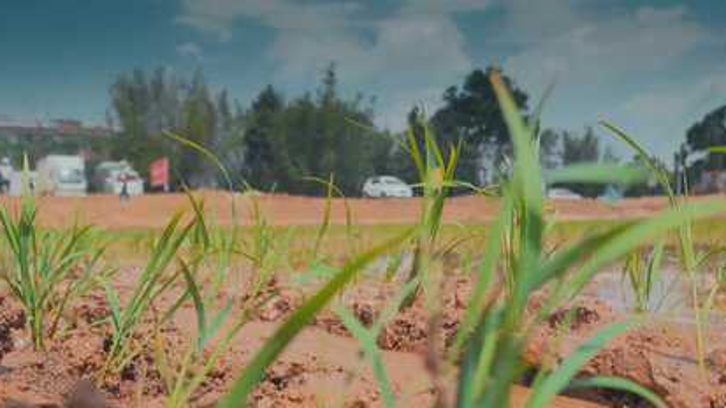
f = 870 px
From the image, the width of the young sprout in soil at (x=43, y=264) is estimated at 9.9 centimetres.
Lengthwise, the green rice seedling at (x=681, y=236) comes in at around 24.3 centimetres.
Going straight from the young sprout in soil at (x=43, y=264) to the green rice seedling at (x=681, y=236) covers 59.4 centimetres.
